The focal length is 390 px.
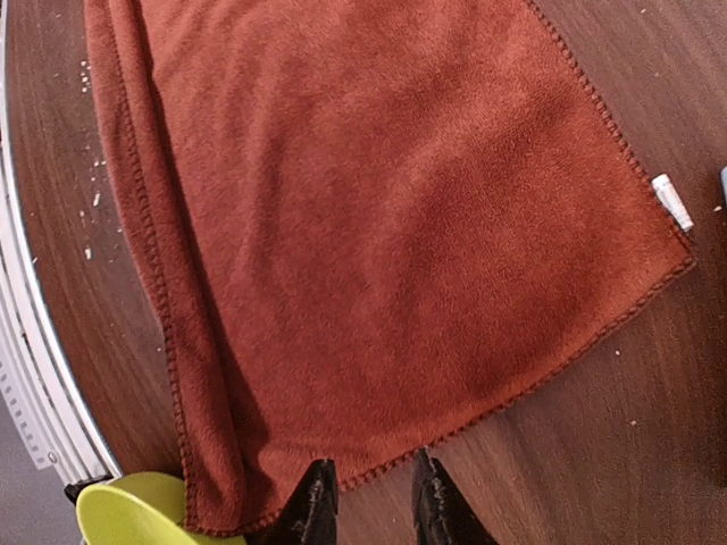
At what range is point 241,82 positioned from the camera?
0.546 ft

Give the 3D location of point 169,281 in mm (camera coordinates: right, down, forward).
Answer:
(-95, 5, 168)

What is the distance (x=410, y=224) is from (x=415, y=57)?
2.99 inches

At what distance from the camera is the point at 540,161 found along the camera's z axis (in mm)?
148

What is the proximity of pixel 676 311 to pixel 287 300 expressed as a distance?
7.19 inches

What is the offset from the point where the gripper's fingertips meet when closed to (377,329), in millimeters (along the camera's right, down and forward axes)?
(2, -29, 71)

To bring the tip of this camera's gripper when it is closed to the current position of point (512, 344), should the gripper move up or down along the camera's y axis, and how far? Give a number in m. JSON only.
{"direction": "up", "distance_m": 0.023}

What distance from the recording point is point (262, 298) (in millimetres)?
171

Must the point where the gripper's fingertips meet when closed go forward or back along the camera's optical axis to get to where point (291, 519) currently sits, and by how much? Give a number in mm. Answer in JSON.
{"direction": "back", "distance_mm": 28}

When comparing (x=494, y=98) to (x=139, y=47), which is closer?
(x=494, y=98)

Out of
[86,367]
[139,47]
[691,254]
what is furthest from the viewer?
[86,367]

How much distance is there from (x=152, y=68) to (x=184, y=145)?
0.197 ft

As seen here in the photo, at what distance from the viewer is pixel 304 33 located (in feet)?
0.526

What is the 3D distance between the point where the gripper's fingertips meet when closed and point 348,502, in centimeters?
10.4

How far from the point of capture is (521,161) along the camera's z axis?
14.9 centimetres

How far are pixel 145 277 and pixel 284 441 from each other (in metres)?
0.107

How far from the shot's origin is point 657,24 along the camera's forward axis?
13.0cm

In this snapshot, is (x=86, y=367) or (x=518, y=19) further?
(x=86, y=367)

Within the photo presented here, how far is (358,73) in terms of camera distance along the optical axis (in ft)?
0.517

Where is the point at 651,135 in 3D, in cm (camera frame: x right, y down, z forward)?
(13.0, -6.2, 13.7)

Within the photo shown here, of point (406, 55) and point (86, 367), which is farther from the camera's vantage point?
point (86, 367)

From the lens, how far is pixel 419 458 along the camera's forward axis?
16.3 cm

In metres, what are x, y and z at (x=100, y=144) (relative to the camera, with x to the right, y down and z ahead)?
(-0.162, -0.076, 0.185)

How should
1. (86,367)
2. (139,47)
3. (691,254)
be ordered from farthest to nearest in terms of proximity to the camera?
(86,367) > (139,47) > (691,254)

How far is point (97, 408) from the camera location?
0.656 ft

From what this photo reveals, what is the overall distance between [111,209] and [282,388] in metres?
0.141

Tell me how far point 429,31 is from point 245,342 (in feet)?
0.553
